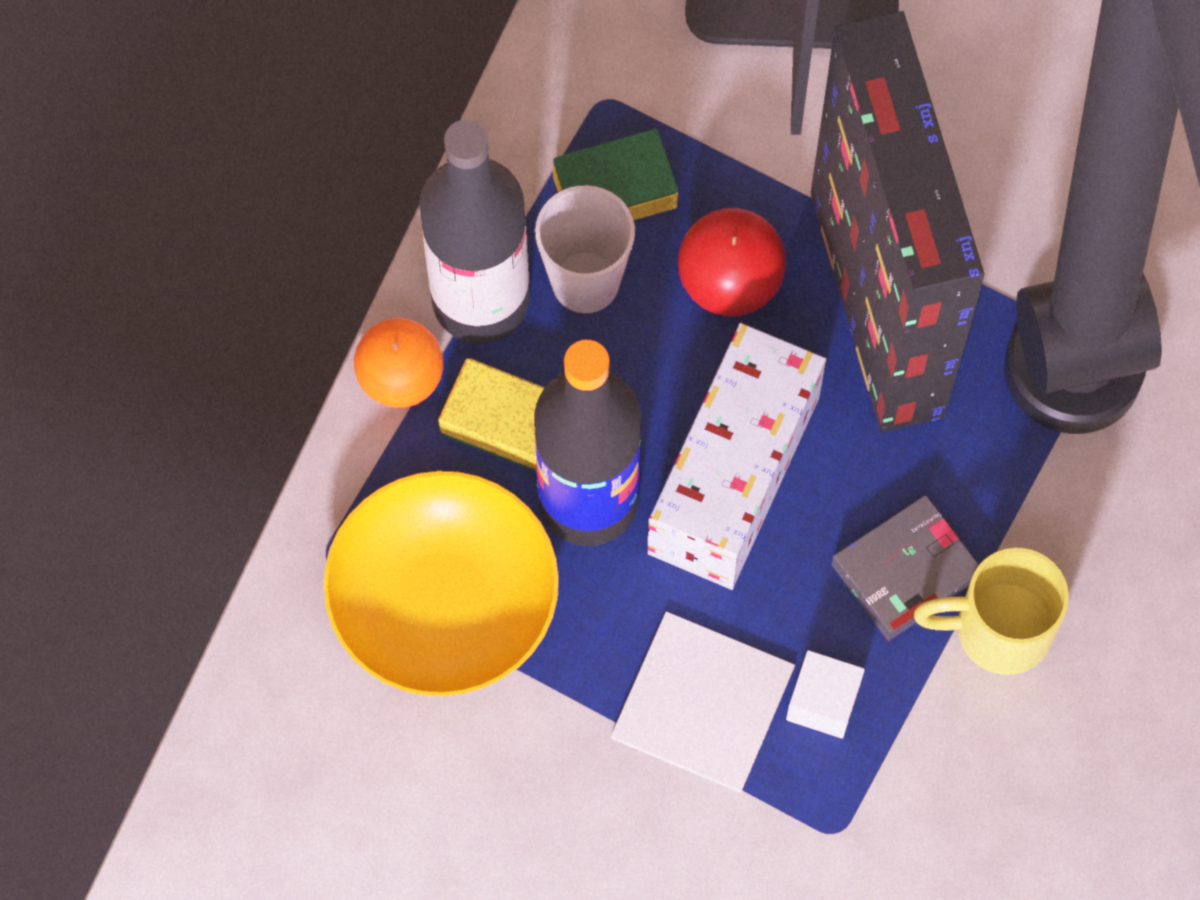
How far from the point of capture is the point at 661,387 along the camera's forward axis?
2.654 m

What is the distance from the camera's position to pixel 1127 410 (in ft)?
8.654

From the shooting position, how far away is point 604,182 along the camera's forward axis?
8.761ft

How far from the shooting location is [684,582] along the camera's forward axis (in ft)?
8.540

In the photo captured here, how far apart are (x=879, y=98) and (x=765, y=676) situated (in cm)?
45.1

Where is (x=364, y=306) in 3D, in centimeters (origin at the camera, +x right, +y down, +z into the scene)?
(-23.5, -14.3, 345.1)

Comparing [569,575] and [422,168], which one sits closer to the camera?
[569,575]

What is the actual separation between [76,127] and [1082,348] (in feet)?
4.418

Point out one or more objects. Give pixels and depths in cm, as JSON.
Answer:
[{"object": "box", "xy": [894, 222], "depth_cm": 237.5}, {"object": "cup", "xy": [585, 245], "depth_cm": 267.5}]

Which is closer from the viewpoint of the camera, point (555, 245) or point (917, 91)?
point (917, 91)

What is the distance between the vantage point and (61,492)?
3388 mm

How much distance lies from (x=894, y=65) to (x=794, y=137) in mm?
315

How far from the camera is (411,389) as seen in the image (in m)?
2.603

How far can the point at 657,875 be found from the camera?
253.2cm

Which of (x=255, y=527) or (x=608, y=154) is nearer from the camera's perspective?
(x=608, y=154)

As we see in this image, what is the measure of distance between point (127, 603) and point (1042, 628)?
1099mm

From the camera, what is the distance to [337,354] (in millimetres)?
3434

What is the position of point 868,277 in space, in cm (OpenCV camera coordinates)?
(19.7, -12.6, 252.9)
